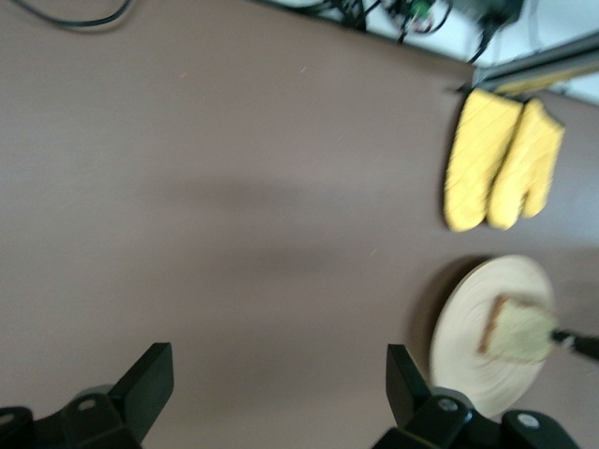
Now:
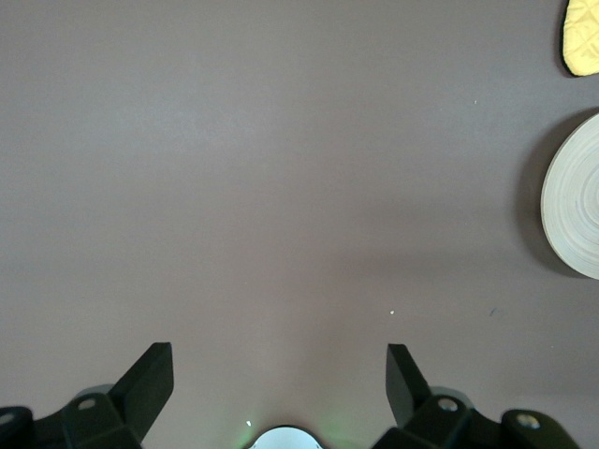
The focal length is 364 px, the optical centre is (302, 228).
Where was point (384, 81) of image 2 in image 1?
[282, 228]
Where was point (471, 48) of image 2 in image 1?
[371, 195]
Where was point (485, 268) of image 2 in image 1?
[379, 419]
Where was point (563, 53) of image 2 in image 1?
[444, 212]
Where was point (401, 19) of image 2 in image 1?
[302, 158]
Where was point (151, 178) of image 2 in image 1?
out of view
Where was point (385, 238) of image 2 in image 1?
[278, 408]
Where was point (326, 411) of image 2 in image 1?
out of view
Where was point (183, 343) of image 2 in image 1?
out of view
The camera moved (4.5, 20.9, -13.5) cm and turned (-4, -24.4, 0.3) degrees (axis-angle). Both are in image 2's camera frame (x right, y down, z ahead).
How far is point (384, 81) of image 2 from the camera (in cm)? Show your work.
Match in image 1: (282, 228)
Lens distortion: small
Corrected for the turn = (282, 228) rotated by (4, 24.4, -0.3) degrees = (444, 201)
Parallax in y = 201 − 81 = 120 px
Pixels from centre = 201 − 228 = -27 px
Depth = (focal length × move down − pixels from centre × move ahead) / parallax = (364 × 20.9 − (-27) × (-13.5)) / 120 = (7607.6 − 364.5) / 120 = 7243.1 / 120 = 60.4 cm
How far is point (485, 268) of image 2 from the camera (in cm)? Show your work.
Match in image 1: (379, 419)
Lens distortion: small
Corrected for the turn = (379, 419) rotated by (4, 24.4, -0.3) degrees = (564, 422)
Parallax in y = 422 − 268 = 154 px
Pixels from centre = 422 − 228 = 194 px
Depth = (focal length × move down − pixels from centre × move ahead) / parallax = (364 × 20.9 − 194 × (-13.5)) / 154 = (7607.6 − (-2619)) / 154 = 10226.6 / 154 = 66.4 cm
